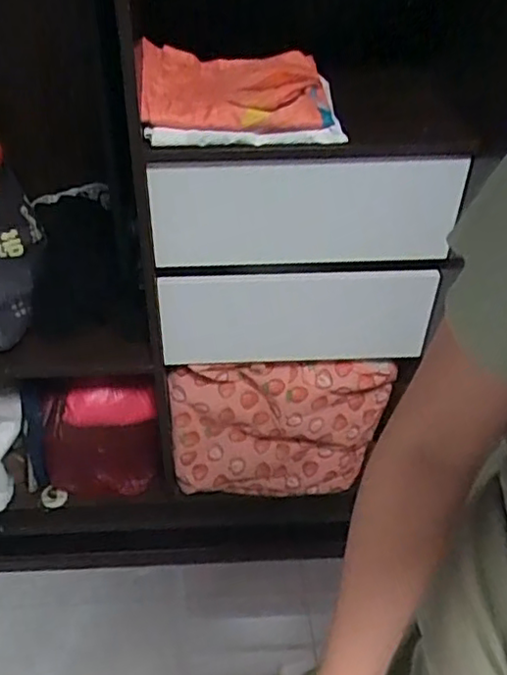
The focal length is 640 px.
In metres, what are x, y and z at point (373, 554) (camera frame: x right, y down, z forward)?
(0.080, 0.144, 0.433)

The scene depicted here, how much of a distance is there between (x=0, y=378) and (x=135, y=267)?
0.330 metres

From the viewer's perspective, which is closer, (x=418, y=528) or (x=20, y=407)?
(x=418, y=528)

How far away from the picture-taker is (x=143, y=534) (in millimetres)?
1524

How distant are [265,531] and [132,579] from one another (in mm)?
323

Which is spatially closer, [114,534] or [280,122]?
[280,122]

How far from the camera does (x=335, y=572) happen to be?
1464 millimetres

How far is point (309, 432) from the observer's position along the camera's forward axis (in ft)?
4.339

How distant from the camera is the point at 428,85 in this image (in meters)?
0.950

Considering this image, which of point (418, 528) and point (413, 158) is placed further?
point (413, 158)

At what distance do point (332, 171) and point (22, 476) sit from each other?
953mm

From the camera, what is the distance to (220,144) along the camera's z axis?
881 millimetres

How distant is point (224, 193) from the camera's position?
93.1 cm

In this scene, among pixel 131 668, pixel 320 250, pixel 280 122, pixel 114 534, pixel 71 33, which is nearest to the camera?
pixel 71 33

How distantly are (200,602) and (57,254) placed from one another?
822 mm

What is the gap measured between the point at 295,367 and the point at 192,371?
0.200 m

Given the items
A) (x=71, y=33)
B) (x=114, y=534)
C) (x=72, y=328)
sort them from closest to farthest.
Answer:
(x=71, y=33) < (x=72, y=328) < (x=114, y=534)

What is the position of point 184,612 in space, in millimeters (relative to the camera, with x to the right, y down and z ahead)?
(-151, 604, 1410)

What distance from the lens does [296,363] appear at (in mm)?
1219

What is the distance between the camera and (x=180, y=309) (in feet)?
3.557

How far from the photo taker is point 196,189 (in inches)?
36.18

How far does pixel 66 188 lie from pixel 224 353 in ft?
1.763

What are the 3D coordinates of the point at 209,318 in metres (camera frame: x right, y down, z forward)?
(-0.077, -0.033, 1.107)
